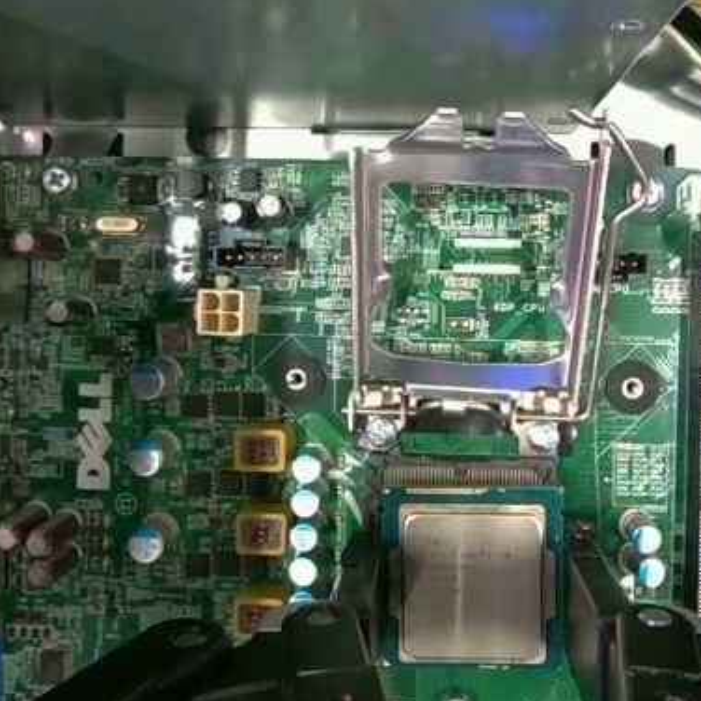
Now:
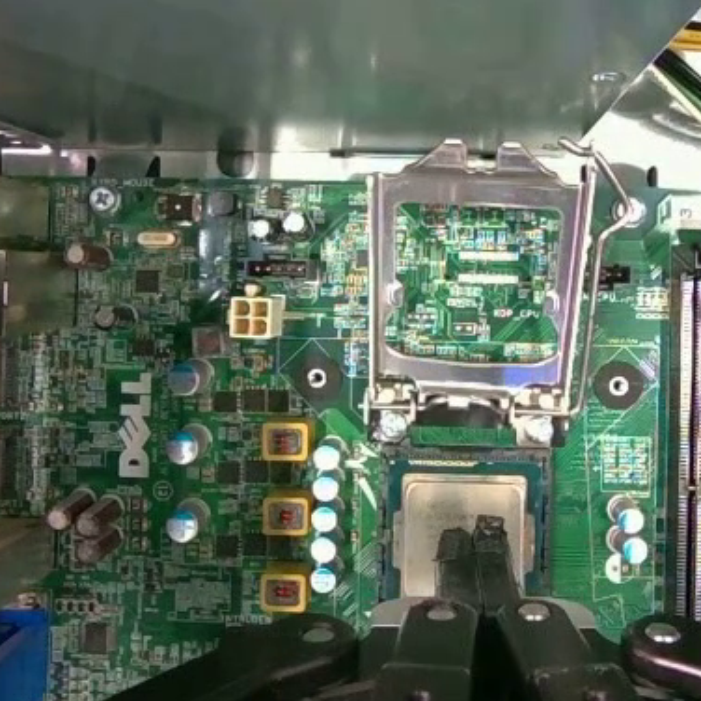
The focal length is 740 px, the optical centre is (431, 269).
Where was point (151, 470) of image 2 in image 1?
[113, 482]
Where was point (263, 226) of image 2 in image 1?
[235, 210]
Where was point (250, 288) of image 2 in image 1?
[221, 279]
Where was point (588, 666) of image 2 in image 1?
on the gripper
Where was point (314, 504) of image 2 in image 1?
[293, 520]
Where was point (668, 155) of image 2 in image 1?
[687, 132]
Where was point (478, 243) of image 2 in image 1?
[475, 229]
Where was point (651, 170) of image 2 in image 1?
[669, 148]
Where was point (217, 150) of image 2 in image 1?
[186, 126]
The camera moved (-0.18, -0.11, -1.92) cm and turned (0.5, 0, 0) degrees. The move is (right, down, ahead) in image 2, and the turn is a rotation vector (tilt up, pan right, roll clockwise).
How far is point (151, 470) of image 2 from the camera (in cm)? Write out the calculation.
In image 1: (113, 482)
Lens distortion: small
With the camera's turn undone = (113, 482) rotated by (-0.5, 0, 0) degrees = (112, 489)
Disparity in x = 112 − 151 = -39 px
Pixels from centre = 112 − 431 = -319 px
Depth = (focal length × move right − pixels from centre × move ahead) ÷ disparity = (740 × (-0.18) − (-319) × (-1.92)) ÷ (-39) = (-133.2 − 612.48) ÷ (-39) = -745.68 ÷ (-39) = 19.1 cm
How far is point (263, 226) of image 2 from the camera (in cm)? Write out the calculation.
In image 1: (235, 210)
Lens distortion: small
With the camera's turn undone = (235, 210) rotated by (-0.5, 0, 0) degrees = (235, 216)
Disparity in x = 235 − 263 = -28 px
Pixels from centre = 235 − 431 = -196 px
Depth = (focal length × move right − pixels from centre × move ahead) ÷ disparity = (740 × (-0.18) − (-196) × (-1.92)) ÷ (-28) = (-133.2 − 376.32) ÷ (-28) = -509.52 ÷ (-28) = 18.2 cm
